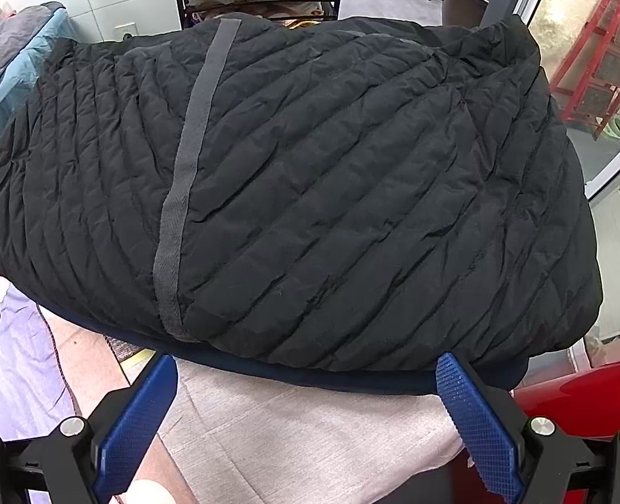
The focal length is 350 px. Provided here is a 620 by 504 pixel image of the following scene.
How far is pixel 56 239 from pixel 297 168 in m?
0.184

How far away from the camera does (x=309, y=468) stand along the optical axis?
335 millimetres

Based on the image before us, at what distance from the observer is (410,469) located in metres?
0.345

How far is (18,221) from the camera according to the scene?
22.0 cm

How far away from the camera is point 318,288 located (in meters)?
0.184

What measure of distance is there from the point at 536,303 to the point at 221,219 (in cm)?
18.2

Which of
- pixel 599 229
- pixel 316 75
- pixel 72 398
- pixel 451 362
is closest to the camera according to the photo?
pixel 451 362

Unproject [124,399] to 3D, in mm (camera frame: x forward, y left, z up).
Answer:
(78, 49, -39)

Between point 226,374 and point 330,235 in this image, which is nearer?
point 330,235

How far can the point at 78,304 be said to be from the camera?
22.2cm

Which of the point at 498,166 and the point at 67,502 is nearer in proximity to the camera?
the point at 67,502

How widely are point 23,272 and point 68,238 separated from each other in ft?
0.230

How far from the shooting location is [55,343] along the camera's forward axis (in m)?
0.389

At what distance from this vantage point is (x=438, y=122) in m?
0.214

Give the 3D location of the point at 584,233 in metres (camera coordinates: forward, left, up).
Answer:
(0.159, -0.160, 0.012)

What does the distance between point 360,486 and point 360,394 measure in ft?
0.372

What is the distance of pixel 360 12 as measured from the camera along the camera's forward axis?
7.331 feet

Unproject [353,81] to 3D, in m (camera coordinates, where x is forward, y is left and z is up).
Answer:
(0.215, -0.029, 0.114)

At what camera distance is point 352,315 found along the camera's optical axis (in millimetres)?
181

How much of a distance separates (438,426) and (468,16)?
2.146m

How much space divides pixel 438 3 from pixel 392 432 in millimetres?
3348

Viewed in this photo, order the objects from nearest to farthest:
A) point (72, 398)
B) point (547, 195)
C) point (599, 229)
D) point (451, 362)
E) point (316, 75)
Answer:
point (451, 362) < point (547, 195) < point (316, 75) < point (72, 398) < point (599, 229)
